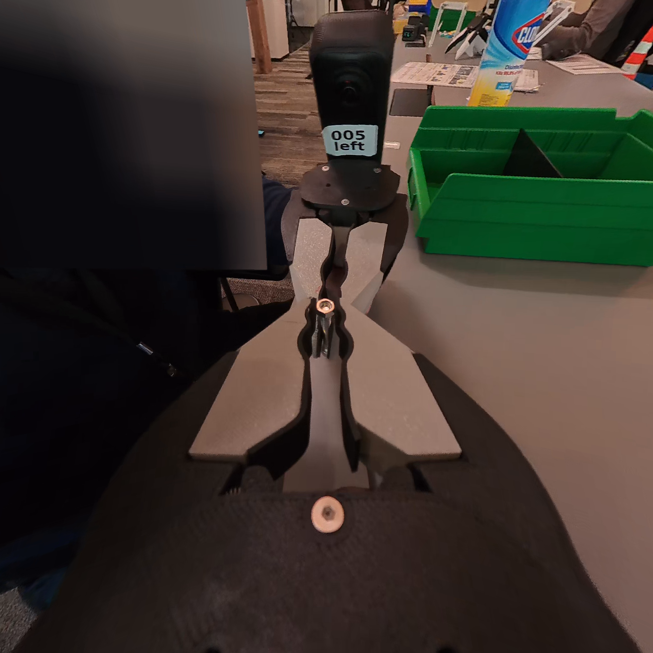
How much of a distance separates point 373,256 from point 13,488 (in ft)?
1.01

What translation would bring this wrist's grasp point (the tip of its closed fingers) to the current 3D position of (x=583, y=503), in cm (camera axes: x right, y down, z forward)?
(17.6, 13.5, 3.4)

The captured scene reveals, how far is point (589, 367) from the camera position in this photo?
0.817 feet

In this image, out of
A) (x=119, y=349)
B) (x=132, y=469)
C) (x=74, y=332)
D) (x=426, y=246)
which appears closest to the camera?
(x=132, y=469)

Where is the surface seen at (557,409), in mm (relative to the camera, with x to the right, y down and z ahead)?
(190, 68, 226)

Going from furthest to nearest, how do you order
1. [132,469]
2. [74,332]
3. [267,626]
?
[74,332], [132,469], [267,626]

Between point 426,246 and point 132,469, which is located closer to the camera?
point 132,469

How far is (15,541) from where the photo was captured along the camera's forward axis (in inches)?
8.78

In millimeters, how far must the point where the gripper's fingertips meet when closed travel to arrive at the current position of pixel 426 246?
241

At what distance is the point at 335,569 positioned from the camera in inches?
1.70

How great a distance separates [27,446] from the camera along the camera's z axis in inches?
7.72

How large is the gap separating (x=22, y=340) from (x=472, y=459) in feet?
0.89

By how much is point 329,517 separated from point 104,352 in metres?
0.26

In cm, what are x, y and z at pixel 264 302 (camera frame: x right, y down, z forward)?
(-30.6, -11.7, 135.9)

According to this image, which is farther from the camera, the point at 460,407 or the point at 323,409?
the point at 323,409

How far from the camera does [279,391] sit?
3.16 inches

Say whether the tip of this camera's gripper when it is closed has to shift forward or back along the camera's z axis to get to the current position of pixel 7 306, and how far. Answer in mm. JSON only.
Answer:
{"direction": "forward", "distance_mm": 29}

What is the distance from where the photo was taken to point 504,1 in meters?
0.49

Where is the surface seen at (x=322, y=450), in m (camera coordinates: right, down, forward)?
(-0.003, 0.095, 0.210)

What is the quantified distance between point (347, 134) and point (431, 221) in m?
0.15

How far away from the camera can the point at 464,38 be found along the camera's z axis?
3.516 feet

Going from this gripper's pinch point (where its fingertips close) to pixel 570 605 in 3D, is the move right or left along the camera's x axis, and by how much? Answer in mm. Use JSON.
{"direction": "right", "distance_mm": 38}

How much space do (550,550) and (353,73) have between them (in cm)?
20.6

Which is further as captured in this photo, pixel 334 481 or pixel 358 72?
pixel 334 481

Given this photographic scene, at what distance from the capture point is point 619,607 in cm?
15.6

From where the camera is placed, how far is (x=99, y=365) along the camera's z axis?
0.756ft

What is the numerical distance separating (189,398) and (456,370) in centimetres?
23.3
